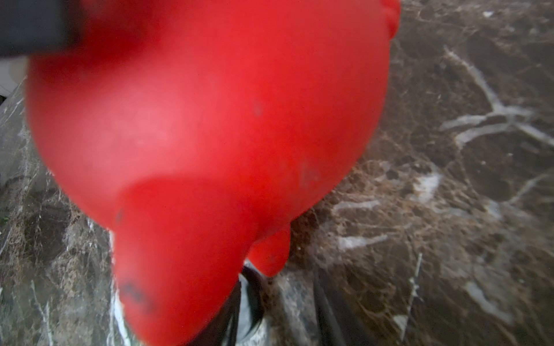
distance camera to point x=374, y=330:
8.6 centimeters
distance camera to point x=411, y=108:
10.8 centimeters
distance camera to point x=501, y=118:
9.3 centimeters
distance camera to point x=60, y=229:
18.9 centimeters
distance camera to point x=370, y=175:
10.6 centimeters
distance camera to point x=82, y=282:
15.7 centimeters
